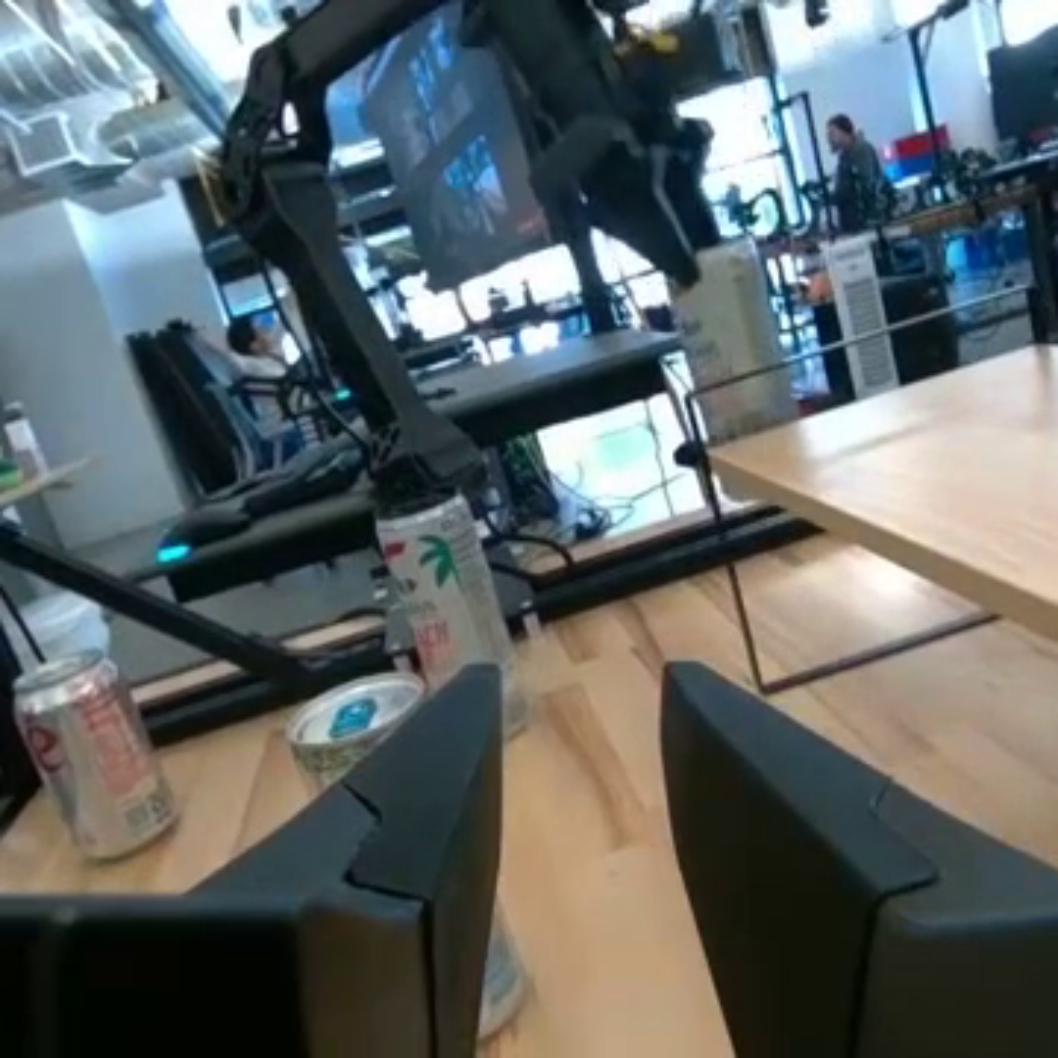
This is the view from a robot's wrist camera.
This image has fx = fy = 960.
Operator: Getting the red-and-silver cola can at (80, 721) to the white can at (727, 324) means moving it which way on screen, right or left?
Robot: right
Operator: In the image, should the red-and-silver cola can at (80, 721) move up or down to reach the white can at (727, 324)?
Robot: up
